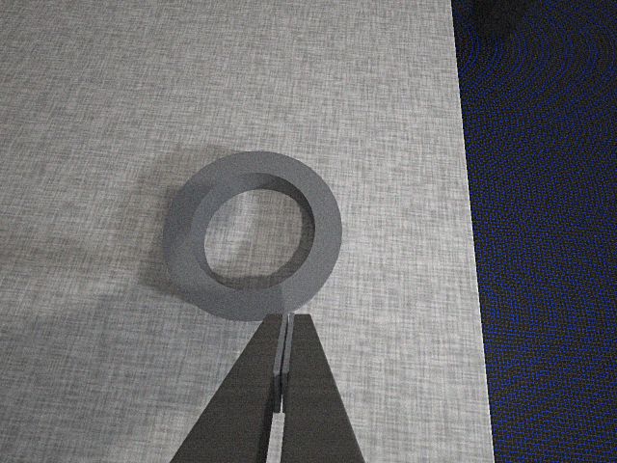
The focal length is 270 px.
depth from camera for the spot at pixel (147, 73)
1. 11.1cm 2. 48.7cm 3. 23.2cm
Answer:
3
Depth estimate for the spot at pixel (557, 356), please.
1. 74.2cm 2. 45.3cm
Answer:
1
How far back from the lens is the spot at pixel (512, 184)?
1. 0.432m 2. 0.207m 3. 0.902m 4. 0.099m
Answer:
3
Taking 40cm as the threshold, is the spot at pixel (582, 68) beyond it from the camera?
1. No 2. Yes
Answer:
2
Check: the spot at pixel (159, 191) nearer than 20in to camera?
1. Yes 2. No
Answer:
1
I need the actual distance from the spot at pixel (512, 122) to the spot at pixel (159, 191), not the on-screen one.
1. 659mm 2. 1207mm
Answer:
2
